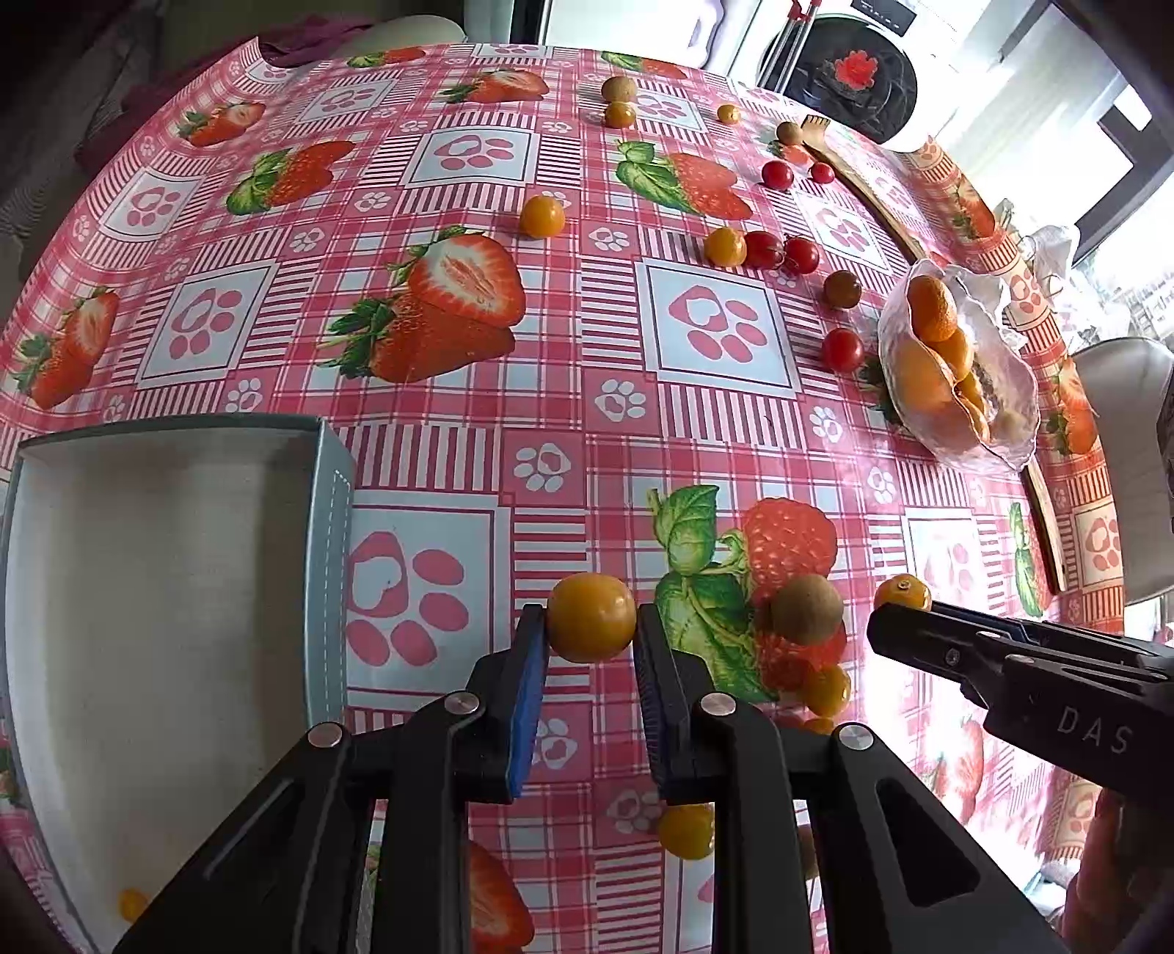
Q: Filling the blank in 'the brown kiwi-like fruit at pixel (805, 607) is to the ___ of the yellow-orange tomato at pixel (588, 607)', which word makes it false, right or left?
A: left
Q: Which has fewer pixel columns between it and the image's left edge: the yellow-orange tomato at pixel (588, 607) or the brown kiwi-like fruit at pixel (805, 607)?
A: the yellow-orange tomato
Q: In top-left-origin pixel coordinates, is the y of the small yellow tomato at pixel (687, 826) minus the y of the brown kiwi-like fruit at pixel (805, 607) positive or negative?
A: positive
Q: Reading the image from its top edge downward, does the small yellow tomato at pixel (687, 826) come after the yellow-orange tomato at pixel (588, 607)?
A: yes
